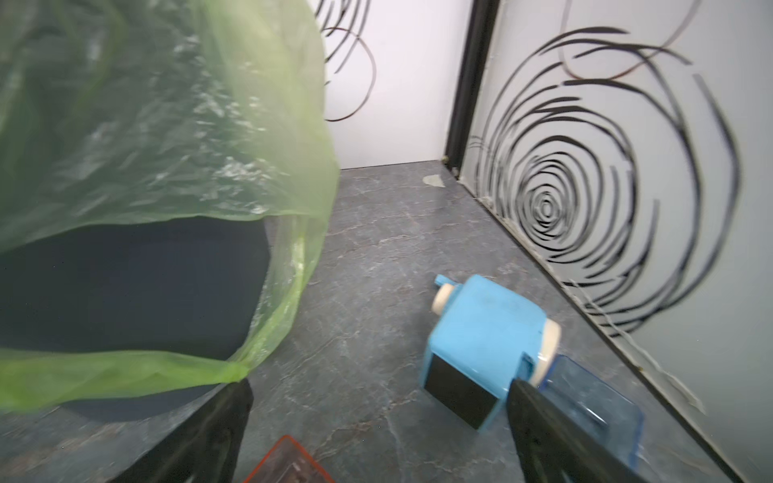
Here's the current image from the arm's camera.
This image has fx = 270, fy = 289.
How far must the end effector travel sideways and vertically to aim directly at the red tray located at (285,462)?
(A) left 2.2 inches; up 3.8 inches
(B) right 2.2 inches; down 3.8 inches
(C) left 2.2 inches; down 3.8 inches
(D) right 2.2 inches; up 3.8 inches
C
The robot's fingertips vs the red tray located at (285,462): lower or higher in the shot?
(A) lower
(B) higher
B
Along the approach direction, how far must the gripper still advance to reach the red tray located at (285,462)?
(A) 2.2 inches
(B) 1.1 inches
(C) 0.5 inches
B
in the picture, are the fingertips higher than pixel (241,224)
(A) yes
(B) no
B
